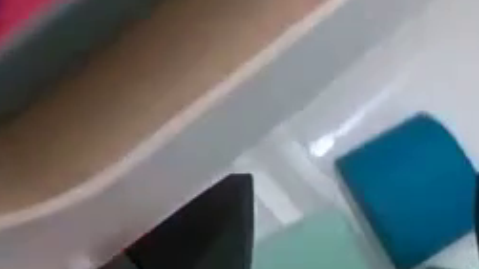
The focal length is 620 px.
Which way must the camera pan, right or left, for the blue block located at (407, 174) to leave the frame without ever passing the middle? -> left
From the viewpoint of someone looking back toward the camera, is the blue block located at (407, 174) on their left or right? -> left
